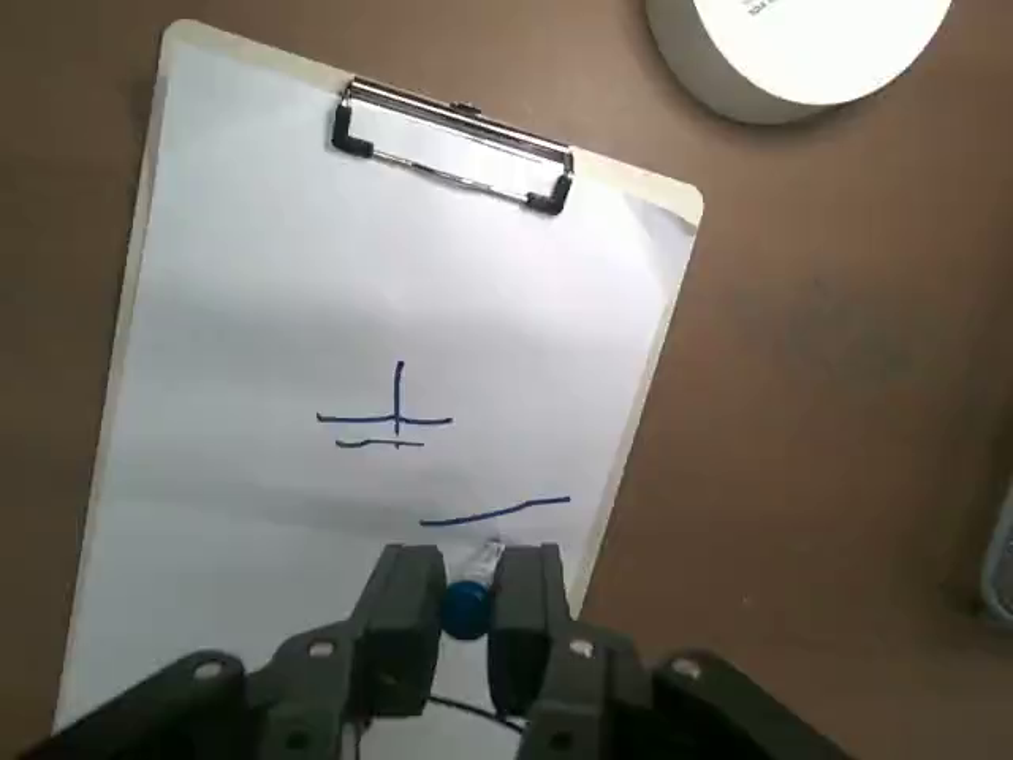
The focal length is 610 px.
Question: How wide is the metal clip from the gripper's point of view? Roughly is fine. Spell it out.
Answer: Thirty-one millimetres.

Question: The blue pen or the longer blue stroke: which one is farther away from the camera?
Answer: The longer blue stroke.

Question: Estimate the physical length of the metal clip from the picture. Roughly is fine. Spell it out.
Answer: Ninety-five millimetres.

